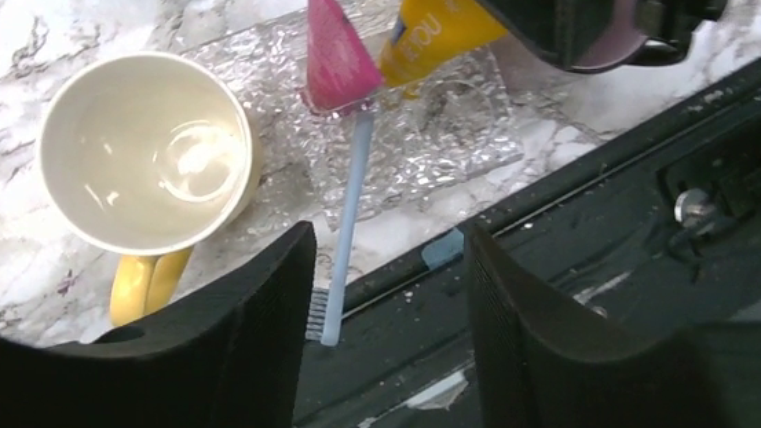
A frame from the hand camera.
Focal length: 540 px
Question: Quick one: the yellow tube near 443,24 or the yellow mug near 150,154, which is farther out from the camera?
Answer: the yellow mug

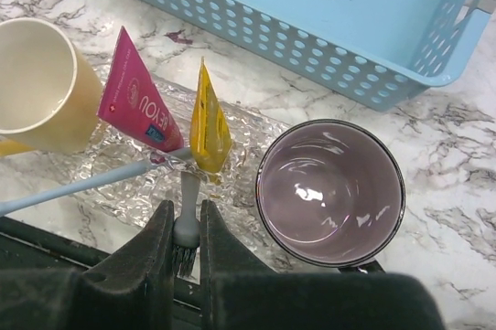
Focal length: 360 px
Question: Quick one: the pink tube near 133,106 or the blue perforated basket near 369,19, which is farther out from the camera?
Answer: the blue perforated basket

